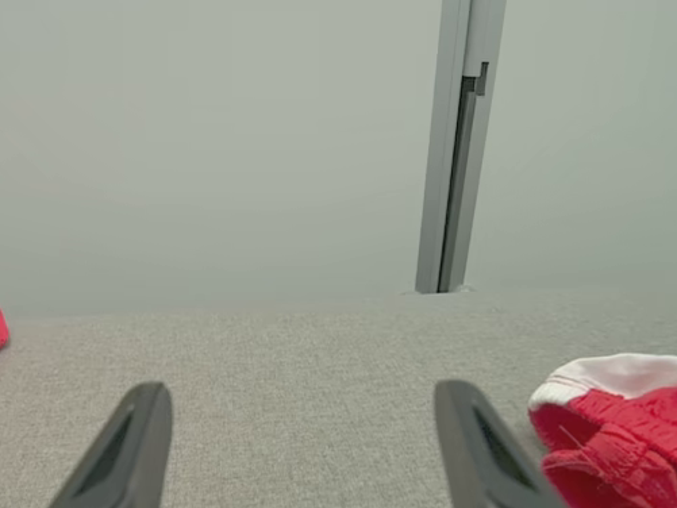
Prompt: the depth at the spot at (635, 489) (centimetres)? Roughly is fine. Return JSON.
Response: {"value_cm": 24}

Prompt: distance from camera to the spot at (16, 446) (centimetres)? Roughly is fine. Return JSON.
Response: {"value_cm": 30}

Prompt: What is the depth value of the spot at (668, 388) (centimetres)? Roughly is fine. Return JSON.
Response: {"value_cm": 28}

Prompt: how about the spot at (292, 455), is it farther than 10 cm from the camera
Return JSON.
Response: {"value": true}

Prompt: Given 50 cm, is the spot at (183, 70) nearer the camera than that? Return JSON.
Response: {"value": false}

